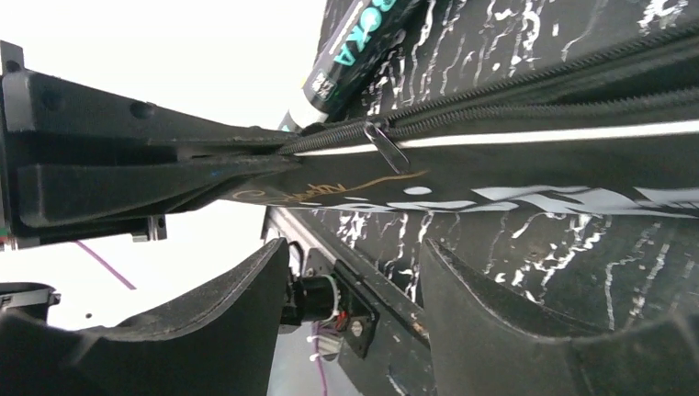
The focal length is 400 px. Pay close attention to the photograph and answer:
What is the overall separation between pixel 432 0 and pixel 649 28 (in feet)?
0.798

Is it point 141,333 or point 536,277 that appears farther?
point 536,277

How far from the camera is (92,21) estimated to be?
574 millimetres

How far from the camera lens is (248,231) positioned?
32.24 inches

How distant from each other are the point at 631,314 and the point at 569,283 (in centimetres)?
4.5

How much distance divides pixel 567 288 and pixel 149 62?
647 mm

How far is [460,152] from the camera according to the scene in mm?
167

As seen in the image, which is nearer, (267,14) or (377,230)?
(377,230)

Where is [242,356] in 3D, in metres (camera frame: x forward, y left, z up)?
(0.088, 0.024, -0.035)

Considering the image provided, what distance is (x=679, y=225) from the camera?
0.778 ft

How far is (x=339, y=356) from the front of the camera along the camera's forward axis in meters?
0.565

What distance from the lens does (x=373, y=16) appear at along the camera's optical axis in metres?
0.452

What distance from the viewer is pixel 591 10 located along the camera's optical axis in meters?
0.293

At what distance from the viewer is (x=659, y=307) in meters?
0.245

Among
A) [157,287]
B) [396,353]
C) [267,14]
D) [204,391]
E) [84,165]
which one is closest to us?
[204,391]

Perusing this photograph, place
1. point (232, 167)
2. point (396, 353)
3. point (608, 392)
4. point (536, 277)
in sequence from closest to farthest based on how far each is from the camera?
point (608, 392) < point (232, 167) < point (536, 277) < point (396, 353)

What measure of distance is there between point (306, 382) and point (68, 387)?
2.170 feet

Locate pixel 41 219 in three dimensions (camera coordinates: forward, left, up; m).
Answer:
(0.144, 0.111, -0.008)

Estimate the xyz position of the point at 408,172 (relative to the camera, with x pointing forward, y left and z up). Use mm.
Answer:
(200, -30, 13)

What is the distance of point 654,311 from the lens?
0.247 metres

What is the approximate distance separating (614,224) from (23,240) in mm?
328

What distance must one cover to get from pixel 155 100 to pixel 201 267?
332mm

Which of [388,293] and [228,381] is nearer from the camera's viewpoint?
[228,381]
